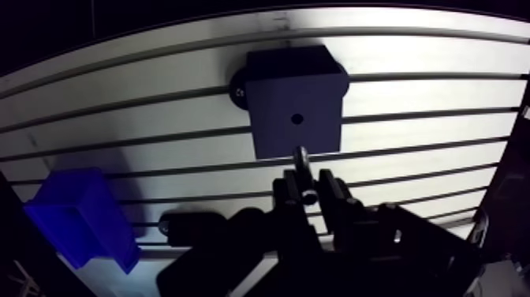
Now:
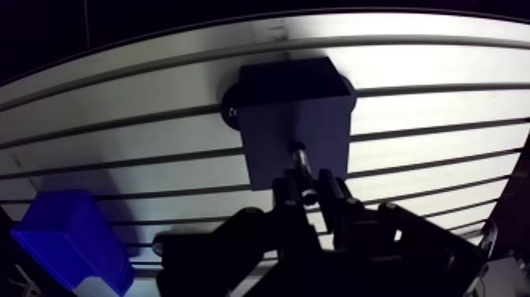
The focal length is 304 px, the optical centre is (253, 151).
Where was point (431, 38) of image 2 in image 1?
[417, 30]
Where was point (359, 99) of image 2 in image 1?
[351, 84]
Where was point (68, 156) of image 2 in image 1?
[83, 135]
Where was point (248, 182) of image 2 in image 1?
[253, 159]
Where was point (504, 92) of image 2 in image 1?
[488, 82]
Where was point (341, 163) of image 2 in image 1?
[335, 136]
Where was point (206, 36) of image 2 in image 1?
[217, 25]
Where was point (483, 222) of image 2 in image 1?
[474, 210]
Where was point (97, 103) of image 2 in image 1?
[115, 83]
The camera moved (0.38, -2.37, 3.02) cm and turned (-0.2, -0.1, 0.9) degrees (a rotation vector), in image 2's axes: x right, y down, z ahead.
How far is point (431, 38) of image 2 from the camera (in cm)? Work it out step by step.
Match in image 1: (417, 30)
Lens distortion: too large to triangulate
Estimated depth ≈ 22.5 cm
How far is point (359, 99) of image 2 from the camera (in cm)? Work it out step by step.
Match in image 1: (351, 84)
Lens distortion: too large to triangulate
Estimated depth ≈ 26.1 cm
